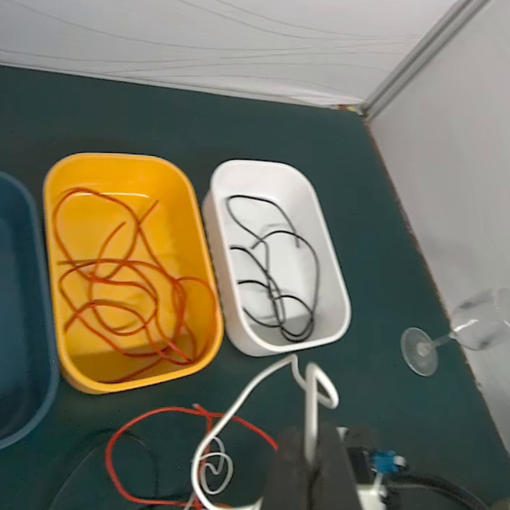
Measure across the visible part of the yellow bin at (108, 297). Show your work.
Physical span ≈ 24.6 cm
Edge pixels: (110, 154), (148, 384)
Span in the image = √((148 − 110)² + (384 − 154)²) = 233 px
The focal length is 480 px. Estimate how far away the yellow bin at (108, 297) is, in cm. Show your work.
Depth = focal length × physical span / span in the image = 480 × 24.6 / 233 = 50.7 cm
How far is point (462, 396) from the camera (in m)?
0.753
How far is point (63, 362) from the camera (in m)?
0.430
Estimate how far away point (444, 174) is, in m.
0.901
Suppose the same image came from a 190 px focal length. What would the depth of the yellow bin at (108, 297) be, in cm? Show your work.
Depth = focal length × physical span / span in the image = 190 × 24.6 / 233 = 20.1 cm
